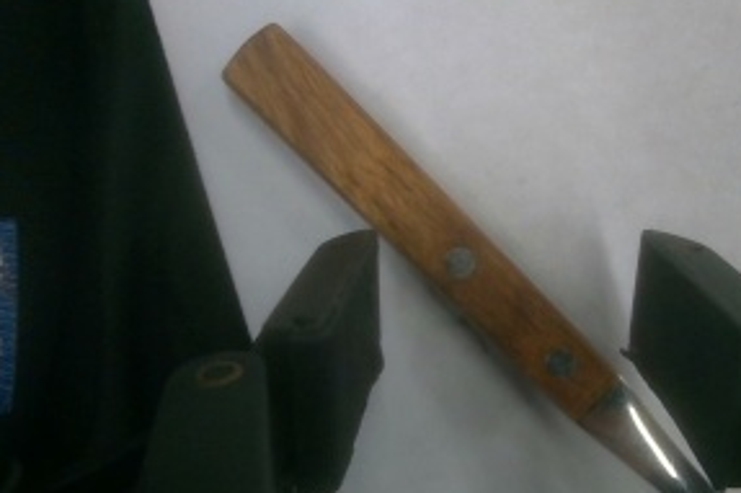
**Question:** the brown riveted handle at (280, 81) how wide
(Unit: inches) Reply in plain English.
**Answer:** The brown riveted handle at (280, 81) is roughly 0.5 in across.

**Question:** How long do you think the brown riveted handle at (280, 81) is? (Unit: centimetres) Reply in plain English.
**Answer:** The actual length of the brown riveted handle at (280, 81) is close to 9.4 cm.

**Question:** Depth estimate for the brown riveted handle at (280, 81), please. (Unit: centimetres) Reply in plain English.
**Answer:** Relative to the camera, the brown riveted handle at (280, 81) sits at a depth of 11.1 cm.

